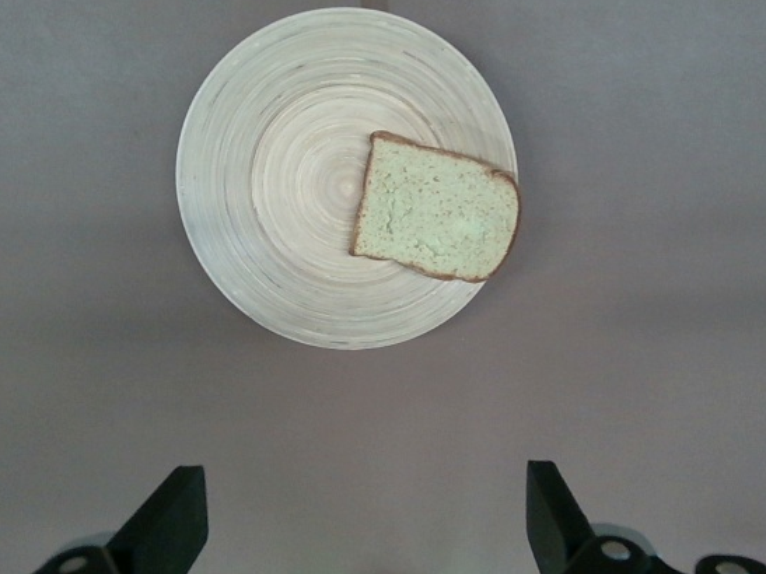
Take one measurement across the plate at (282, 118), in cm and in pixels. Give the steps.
Actual size ~ 30.3 cm
Opposite edges: (290, 338), (392, 15)
Apparent size = sqrt((392 - 290)**2 + (338 - 15)**2) = 339 px
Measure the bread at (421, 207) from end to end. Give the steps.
Actual size ~ 14.1 cm
Opposite edges: (362, 191), (515, 233)
Apparent size = sqrt((515 - 362)**2 + (233 - 191)**2) = 159 px
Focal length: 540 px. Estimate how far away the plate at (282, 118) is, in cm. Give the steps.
Depth = focal length * actual size / apparent size = 540 * 30.3 / 339 = 48.3 cm
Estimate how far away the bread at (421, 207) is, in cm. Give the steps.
Depth = focal length * actual size / apparent size = 540 * 14.1 / 159 = 47.9 cm
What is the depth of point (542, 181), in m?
0.515
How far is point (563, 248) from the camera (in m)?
0.531
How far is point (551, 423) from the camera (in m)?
0.578
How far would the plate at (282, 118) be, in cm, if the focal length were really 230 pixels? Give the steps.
Depth = focal length * actual size / apparent size = 230 * 30.3 / 339 = 20.6 cm
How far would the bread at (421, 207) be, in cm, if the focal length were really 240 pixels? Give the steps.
Depth = focal length * actual size / apparent size = 240 * 14.1 / 159 = 21.3 cm
